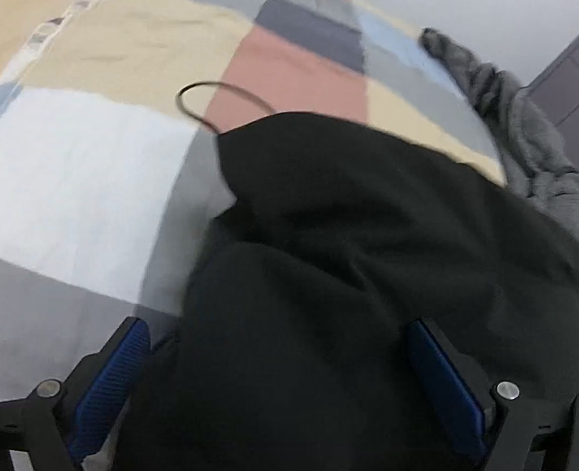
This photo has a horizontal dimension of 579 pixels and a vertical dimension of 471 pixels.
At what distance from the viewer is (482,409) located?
0.066 metres

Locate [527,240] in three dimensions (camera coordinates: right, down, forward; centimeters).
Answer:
(14.2, 0.4, 16.2)

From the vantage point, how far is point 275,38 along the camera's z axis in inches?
14.81

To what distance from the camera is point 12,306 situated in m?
0.131

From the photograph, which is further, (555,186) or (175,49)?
(555,186)

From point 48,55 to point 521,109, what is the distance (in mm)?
760

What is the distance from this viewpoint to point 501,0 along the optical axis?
113.7 cm

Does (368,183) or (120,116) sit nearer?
(368,183)

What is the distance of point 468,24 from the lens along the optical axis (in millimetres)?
1319

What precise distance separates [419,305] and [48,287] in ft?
0.610

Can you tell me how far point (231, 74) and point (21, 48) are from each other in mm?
219

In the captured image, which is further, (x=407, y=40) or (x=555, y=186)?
(x=407, y=40)

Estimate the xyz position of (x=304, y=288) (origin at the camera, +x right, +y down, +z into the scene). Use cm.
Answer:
(0.6, 2.0, 12.6)

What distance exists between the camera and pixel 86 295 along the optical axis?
6.11 inches

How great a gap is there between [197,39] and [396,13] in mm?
1546

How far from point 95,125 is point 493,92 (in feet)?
2.281

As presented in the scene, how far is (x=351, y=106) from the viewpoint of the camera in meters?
0.368

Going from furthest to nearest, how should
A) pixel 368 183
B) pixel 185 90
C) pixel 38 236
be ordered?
pixel 185 90 → pixel 38 236 → pixel 368 183

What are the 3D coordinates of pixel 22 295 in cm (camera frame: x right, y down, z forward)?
(-14.4, 3.4, 13.7)

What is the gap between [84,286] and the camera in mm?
157

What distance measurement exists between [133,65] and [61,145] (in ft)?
0.363

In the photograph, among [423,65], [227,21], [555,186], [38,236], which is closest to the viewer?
[38,236]

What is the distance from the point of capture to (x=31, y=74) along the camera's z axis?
19.4 centimetres
